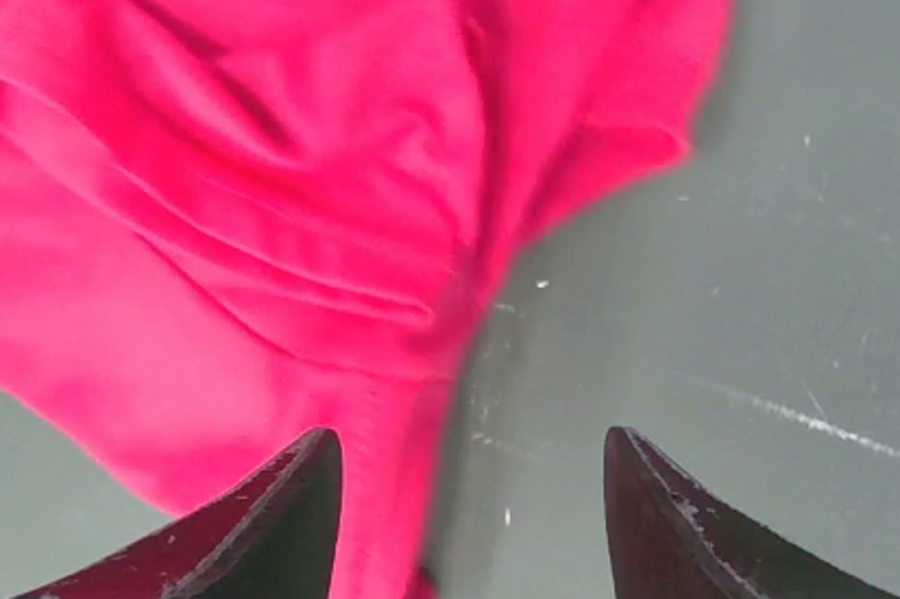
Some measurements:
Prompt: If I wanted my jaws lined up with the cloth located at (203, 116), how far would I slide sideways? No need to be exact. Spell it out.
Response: left by eight centimetres

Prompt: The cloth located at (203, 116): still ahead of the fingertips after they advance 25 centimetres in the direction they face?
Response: no

